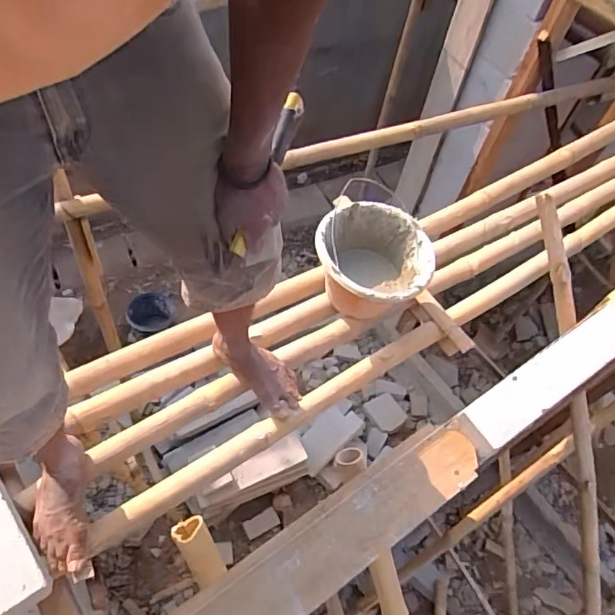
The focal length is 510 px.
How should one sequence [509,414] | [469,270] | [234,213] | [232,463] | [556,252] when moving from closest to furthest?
[234,213] < [509,414] < [232,463] < [556,252] < [469,270]

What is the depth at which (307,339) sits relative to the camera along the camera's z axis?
4.068 ft

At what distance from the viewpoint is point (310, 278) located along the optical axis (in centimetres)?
126.9

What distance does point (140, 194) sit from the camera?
0.632m

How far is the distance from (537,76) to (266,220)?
2049mm

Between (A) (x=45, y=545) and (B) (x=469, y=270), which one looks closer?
(A) (x=45, y=545)

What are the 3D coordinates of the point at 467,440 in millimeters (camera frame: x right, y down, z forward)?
(256, 216, 825)

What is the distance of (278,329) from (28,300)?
0.725m

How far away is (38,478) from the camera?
0.919m

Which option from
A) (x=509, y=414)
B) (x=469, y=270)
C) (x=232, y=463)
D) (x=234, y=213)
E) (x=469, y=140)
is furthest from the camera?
(x=469, y=140)

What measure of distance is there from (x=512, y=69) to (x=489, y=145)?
0.380m

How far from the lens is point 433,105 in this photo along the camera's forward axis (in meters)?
2.706

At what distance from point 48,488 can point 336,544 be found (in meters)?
0.540

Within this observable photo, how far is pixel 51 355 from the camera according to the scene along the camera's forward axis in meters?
0.619

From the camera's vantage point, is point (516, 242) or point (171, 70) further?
point (516, 242)

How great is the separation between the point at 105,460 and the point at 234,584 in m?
0.463

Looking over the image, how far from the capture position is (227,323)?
1.047 meters

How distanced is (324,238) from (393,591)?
0.800 metres

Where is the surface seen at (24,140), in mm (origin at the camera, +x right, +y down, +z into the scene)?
(-271, -159, 489)

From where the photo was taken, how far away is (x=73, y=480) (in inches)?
34.23

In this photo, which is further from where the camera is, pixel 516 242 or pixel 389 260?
pixel 516 242

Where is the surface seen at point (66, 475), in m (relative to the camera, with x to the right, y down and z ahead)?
(-0.429, 0.300, 0.860)

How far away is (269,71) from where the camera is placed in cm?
51.1
